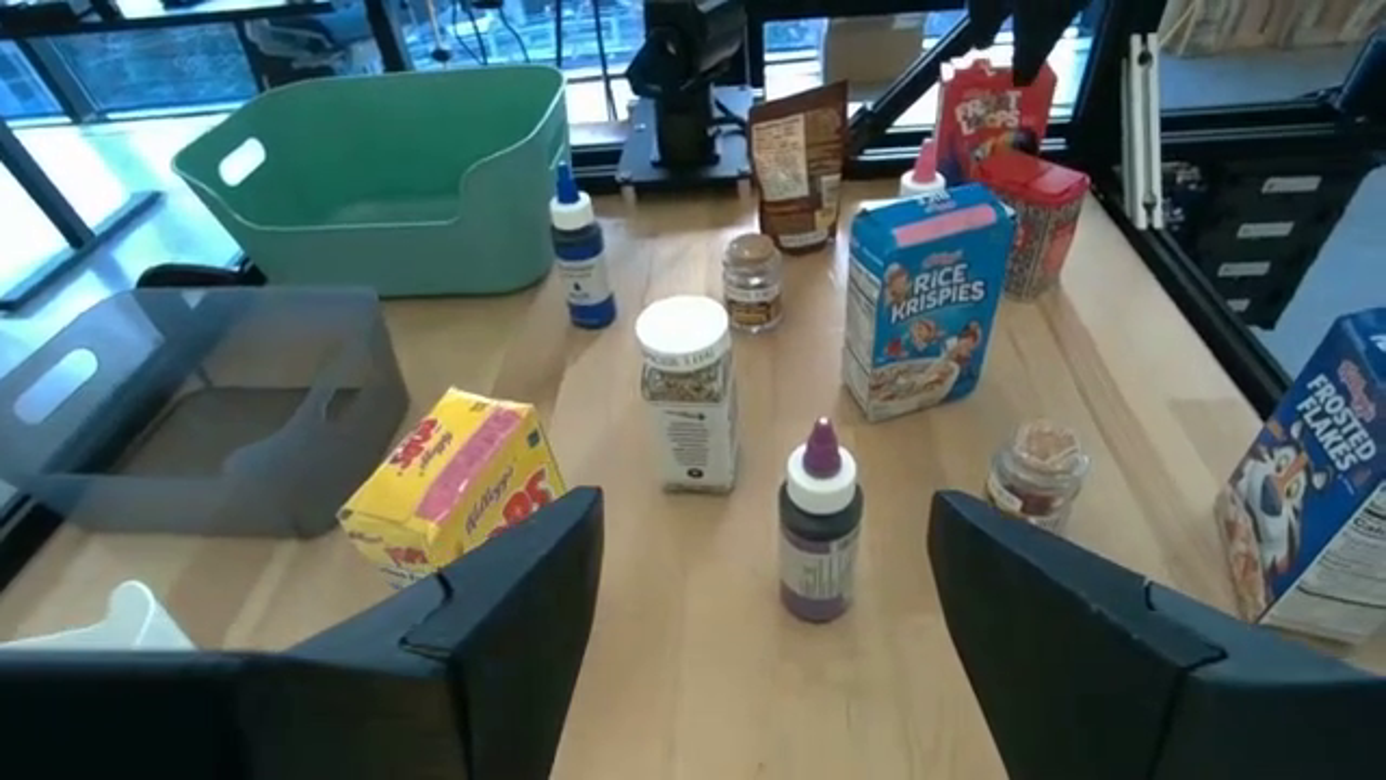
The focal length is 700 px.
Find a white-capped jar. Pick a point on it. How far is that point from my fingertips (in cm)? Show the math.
Where the fingertips would meet: pixel (764, 520), depth ≈ 11.0 cm
White-capped jar: pixel (681, 323), depth ≈ 33.9 cm
Forward = object depth − fingertip depth = 33.9 − 11.0 = 22.9 cm
Right of the fingertips ≈ -1.9 cm
Down from the fingertips ≈ -5.5 cm
Distance = √(forward² + right² + down²) = √(22.9² + (-1.9)² + (-5.5)²) = 23.6 cm
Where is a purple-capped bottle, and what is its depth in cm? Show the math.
Location: (819, 495)
Edges: (780, 520), (858, 520)
Apparent span = 858 − 780 = 78 px
True span ≈ 3.2 cm
Distance from the camera = focal length × true span / apparent span = 700 × 3.2 / 78 = 28.7 cm
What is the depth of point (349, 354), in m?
0.392
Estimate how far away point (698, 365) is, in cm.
33.2
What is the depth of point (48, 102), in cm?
343.9
